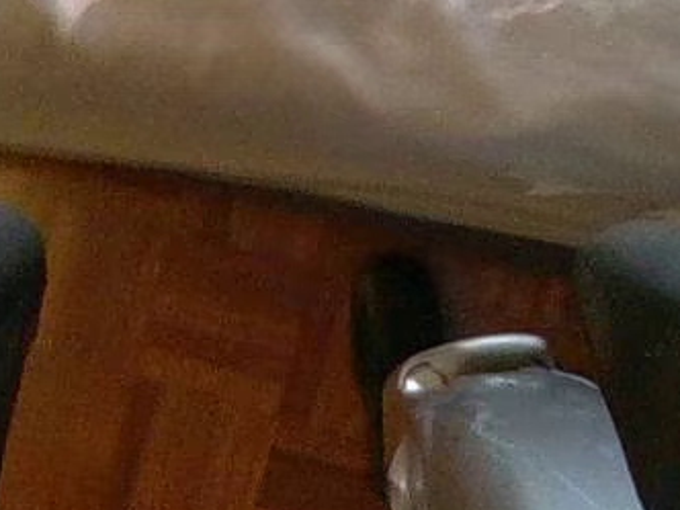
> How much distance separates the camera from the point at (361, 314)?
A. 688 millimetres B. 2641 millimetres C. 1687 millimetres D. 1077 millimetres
A. 688 millimetres
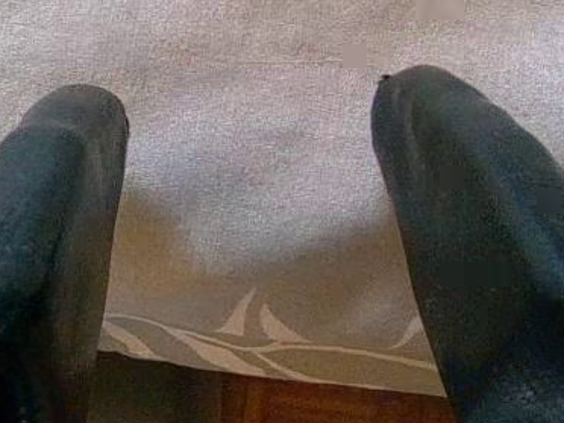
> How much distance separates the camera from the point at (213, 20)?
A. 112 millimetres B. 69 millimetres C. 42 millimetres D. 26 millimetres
A. 112 millimetres
